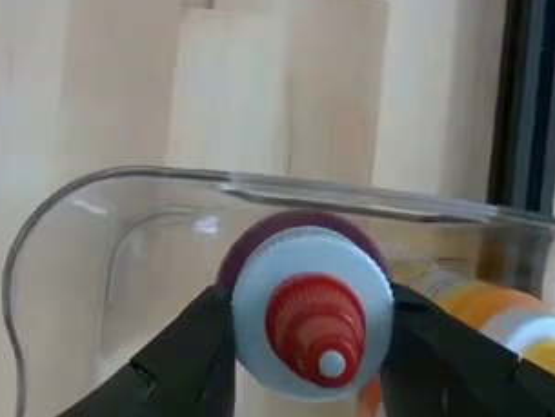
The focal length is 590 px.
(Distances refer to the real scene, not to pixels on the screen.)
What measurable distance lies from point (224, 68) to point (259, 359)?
0.559ft

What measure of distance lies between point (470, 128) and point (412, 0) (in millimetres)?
60

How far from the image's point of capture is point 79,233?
23.4 centimetres

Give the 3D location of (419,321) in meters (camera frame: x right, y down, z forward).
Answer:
(0.022, 0.017, 0.092)

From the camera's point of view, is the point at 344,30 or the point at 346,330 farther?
the point at 344,30

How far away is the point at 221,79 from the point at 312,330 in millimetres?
175

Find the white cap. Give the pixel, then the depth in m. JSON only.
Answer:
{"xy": [250, 315], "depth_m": 0.095}

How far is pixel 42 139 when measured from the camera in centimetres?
23.2

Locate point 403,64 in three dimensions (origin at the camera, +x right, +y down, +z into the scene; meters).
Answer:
(0.053, -0.061, 0.255)

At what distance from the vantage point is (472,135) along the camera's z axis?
0.853 ft

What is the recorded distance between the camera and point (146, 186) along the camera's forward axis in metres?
0.238

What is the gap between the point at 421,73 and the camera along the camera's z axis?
0.256 metres

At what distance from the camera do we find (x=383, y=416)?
0.729 feet

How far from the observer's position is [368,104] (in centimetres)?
25.3

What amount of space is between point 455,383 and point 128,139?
0.614 ft

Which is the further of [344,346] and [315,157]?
[315,157]

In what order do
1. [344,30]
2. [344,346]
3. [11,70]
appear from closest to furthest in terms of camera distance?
1. [344,346]
2. [11,70]
3. [344,30]

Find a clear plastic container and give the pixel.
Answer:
(337, 208)

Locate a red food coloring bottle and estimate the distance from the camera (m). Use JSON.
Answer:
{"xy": [310, 310], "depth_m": 0.088}

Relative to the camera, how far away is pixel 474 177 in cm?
26.0
